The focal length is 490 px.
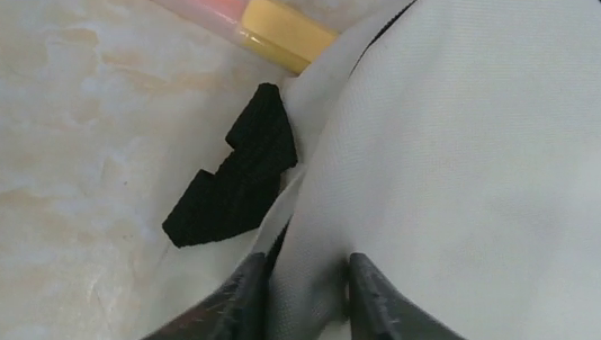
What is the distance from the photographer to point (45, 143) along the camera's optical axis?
200mm

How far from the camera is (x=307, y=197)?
139 millimetres

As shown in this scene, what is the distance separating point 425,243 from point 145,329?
12.6cm

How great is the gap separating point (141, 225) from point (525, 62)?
16.5 centimetres

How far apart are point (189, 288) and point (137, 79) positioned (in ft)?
0.292

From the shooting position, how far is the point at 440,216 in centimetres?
17.0

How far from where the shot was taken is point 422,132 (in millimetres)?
159

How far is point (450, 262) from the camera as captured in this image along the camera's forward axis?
17.4 centimetres

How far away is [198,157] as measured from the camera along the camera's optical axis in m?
0.213

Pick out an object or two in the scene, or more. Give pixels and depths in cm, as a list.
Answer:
- bag (519,145): 17.7 cm

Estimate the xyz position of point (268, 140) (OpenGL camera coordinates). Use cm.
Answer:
(-1.2, 1.1, -18.4)

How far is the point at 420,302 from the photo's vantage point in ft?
0.559

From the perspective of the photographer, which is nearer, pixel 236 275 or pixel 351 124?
pixel 236 275

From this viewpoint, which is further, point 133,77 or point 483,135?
point 133,77

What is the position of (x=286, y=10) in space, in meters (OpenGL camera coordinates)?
(-0.005, 0.065, -0.202)

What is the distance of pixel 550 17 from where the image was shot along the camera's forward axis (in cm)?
17.1
